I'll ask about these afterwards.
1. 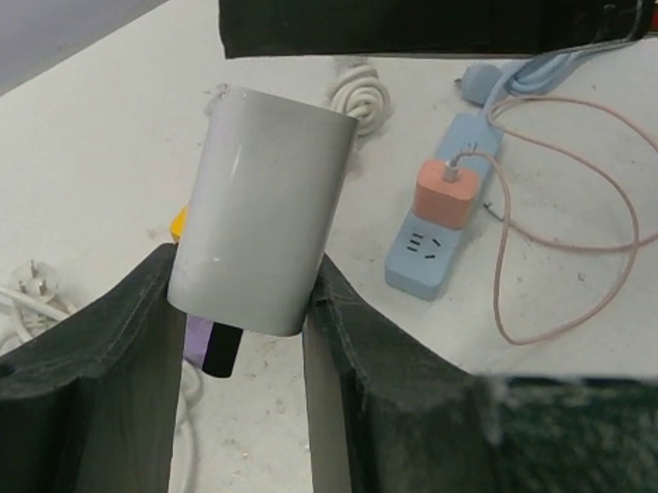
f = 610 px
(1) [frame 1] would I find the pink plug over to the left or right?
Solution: Right
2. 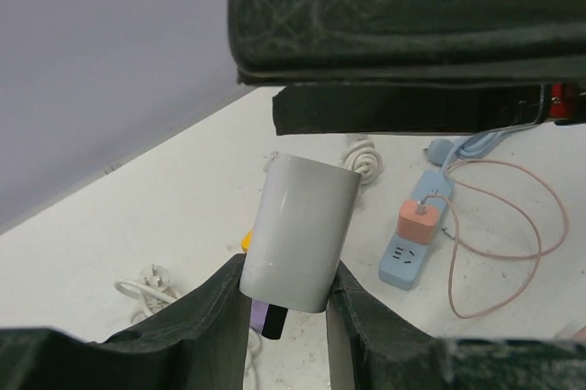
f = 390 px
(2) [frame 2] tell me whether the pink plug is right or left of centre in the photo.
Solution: Right
